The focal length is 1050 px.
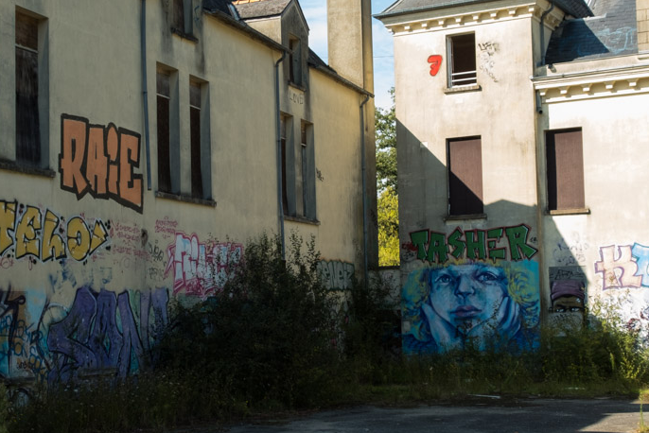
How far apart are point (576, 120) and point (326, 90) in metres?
5.56

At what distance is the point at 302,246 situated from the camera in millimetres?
21724

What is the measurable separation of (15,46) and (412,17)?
1206 cm

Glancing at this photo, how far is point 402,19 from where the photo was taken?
24293mm

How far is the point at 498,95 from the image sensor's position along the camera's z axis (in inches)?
923

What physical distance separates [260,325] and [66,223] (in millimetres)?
3519

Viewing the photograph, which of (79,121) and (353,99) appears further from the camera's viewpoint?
(353,99)

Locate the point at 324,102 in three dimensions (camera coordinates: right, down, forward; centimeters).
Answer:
(-3, -259, 2391)

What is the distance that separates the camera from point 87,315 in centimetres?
1483

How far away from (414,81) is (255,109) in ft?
16.9

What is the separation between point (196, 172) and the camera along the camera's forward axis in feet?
61.3

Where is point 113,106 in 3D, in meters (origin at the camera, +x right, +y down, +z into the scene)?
(-3.26, -1.70, 15.98)

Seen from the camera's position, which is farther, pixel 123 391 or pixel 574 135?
pixel 574 135

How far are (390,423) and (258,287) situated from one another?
3.76 meters

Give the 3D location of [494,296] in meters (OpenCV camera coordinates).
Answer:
(3.70, 1.75, 23.19)

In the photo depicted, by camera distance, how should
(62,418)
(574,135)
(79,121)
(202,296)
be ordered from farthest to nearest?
(574,135) → (202,296) → (79,121) → (62,418)

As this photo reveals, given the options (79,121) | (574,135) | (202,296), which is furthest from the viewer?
(574,135)

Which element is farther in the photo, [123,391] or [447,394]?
[447,394]

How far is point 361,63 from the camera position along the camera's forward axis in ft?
82.9

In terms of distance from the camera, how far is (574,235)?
22.7 meters

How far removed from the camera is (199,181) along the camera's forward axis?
1870cm

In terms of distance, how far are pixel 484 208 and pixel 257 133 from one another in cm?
586

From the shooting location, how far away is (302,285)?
17824 millimetres
